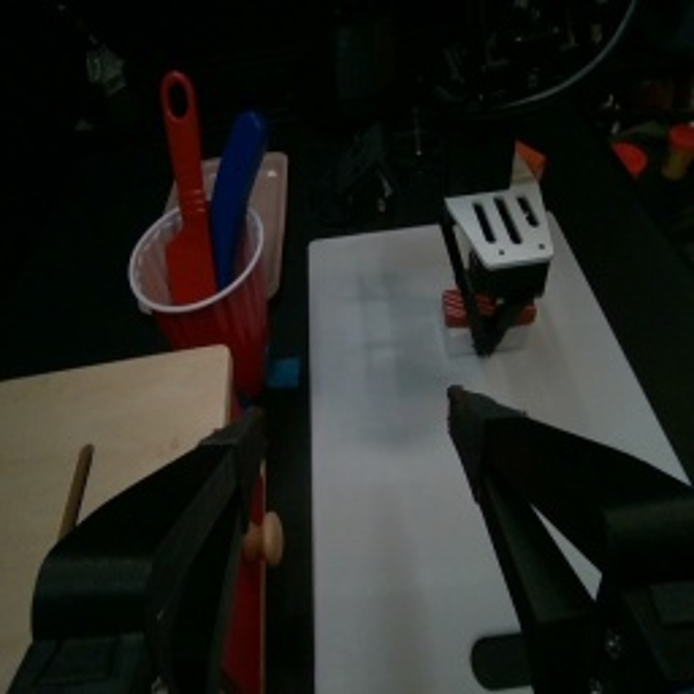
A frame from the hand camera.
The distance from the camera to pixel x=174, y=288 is 11.5in.
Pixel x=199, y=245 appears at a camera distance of 11.3in.
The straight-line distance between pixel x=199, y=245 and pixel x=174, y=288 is 1.1in.
